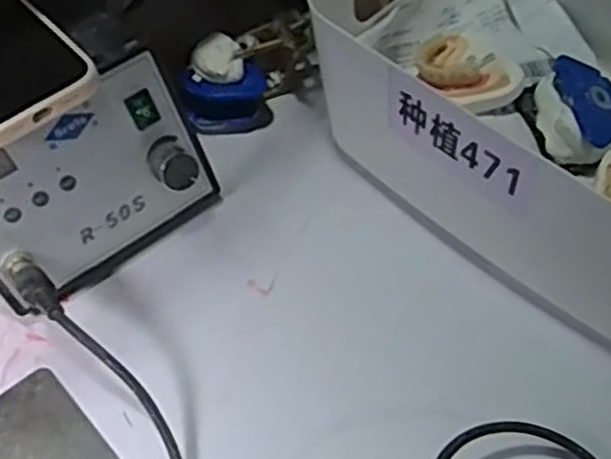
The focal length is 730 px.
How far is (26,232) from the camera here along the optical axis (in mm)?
427

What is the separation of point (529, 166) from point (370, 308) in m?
0.131

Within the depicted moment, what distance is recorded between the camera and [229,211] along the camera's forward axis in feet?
1.613

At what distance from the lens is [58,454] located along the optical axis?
40.3cm

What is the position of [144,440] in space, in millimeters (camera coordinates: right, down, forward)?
(-88, 118, 400)

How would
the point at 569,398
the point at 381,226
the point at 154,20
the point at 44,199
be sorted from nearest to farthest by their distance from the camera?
the point at 569,398, the point at 44,199, the point at 381,226, the point at 154,20

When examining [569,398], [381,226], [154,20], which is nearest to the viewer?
[569,398]

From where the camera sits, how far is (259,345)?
0.434 meters

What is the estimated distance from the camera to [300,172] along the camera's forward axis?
50.7 centimetres

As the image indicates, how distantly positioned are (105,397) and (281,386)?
0.331ft

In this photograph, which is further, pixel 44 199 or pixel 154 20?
pixel 154 20

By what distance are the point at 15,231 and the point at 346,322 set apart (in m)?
0.192

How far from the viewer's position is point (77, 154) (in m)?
0.428

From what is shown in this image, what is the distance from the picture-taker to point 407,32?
0.530 meters

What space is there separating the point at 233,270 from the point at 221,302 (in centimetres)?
2.3

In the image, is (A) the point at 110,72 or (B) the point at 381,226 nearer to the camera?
(A) the point at 110,72

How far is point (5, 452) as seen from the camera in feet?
1.331

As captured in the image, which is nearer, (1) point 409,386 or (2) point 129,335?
(1) point 409,386

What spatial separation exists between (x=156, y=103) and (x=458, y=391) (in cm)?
23.9

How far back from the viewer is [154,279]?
0.466m

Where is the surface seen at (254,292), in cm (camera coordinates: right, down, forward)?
(-3.0, 4.1, 45.6)

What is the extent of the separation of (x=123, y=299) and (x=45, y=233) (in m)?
0.059

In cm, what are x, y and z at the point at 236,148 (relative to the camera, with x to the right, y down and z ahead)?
(-4.6, -5.3, 52.3)
